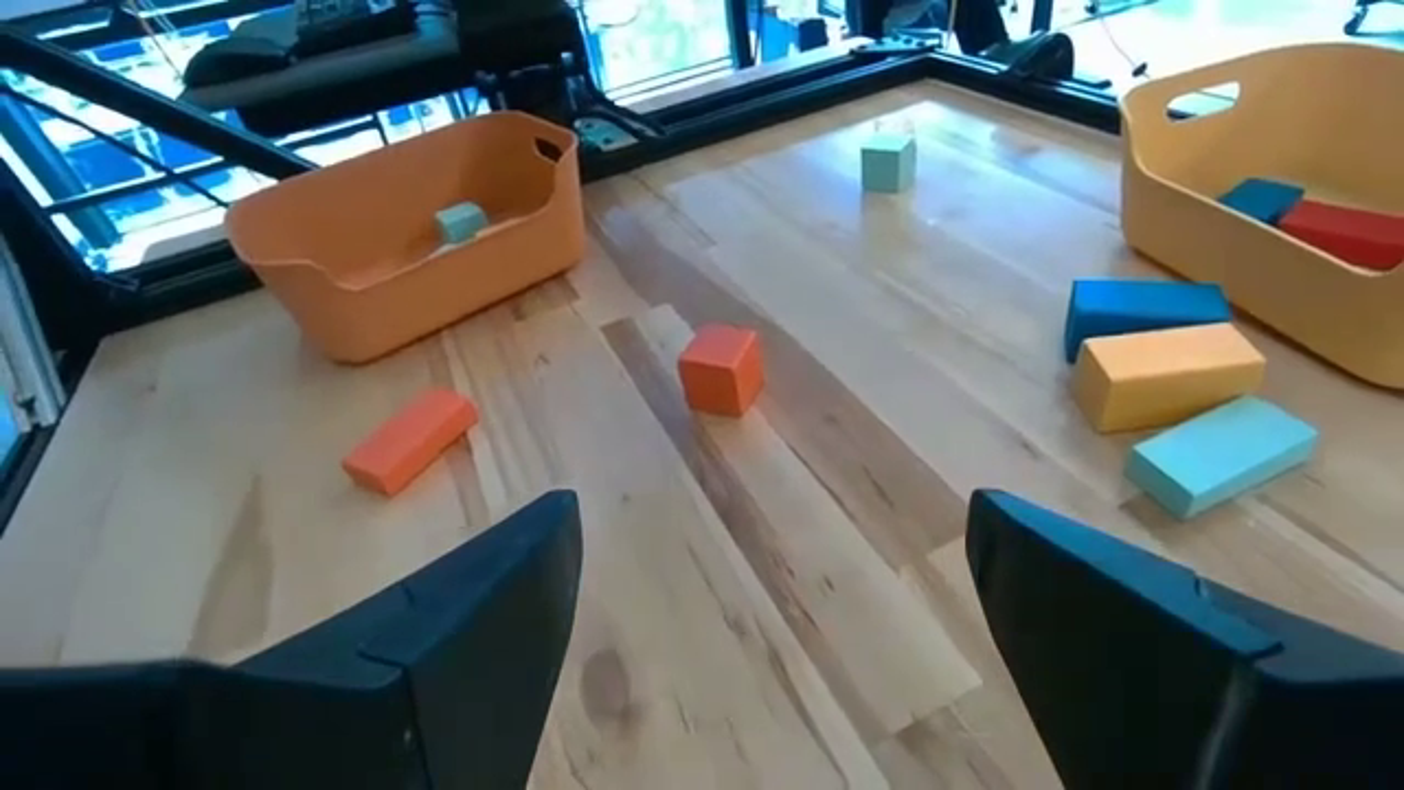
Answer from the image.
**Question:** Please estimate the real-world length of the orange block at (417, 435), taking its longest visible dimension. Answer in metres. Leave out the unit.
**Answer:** 0.061

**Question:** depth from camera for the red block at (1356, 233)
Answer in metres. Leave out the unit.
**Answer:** 0.351

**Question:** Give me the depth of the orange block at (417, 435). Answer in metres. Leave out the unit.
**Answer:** 0.342

